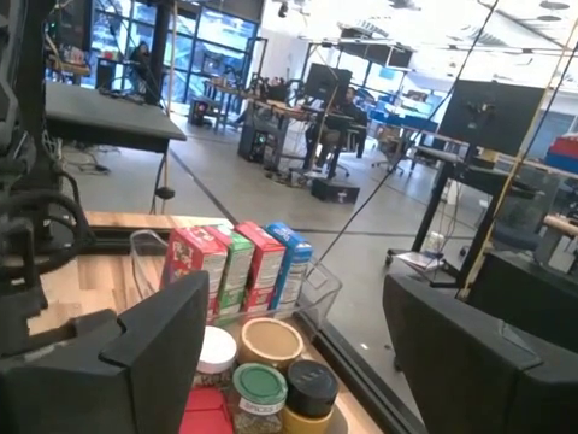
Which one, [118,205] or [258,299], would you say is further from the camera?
[118,205]

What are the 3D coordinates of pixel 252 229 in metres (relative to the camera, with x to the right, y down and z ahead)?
(-0.053, 0.018, 0.556)

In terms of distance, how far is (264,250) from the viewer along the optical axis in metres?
0.516

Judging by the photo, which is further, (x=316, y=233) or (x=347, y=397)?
(x=316, y=233)

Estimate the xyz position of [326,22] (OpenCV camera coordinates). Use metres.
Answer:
(0.472, -2.449, 4.936)

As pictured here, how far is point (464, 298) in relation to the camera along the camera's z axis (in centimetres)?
242.8

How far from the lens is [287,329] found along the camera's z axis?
375 millimetres

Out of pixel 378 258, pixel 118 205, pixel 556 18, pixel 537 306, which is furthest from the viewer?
pixel 556 18

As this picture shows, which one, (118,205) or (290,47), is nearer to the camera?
(118,205)

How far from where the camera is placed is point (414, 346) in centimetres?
8.9

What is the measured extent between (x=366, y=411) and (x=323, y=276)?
179 mm

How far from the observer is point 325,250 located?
124.63 inches

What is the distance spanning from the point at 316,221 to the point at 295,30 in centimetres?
276.5

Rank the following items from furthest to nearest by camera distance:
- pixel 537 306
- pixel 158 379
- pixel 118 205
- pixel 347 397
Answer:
pixel 118 205
pixel 537 306
pixel 347 397
pixel 158 379

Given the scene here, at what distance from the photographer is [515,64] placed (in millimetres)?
4401

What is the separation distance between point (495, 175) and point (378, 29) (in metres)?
3.106

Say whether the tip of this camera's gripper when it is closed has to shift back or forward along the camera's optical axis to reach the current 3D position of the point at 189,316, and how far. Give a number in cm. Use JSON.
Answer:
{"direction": "back", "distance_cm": 2.4}

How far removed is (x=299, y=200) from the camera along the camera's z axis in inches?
166.57

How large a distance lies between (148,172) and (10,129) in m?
3.598

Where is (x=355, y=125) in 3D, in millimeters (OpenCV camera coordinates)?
(766, -1050, 4562)

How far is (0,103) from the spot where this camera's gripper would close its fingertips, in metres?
0.312

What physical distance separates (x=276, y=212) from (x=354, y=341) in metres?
1.764

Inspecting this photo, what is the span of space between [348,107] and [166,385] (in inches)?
185.35

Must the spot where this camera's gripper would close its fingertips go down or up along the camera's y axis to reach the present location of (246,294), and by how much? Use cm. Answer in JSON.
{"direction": "down", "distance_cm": 8.9}

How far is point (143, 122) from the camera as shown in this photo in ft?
3.385

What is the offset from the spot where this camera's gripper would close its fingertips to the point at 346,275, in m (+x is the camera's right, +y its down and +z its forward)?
(0.405, 0.405, 2.742)

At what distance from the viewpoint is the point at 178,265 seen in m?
0.493
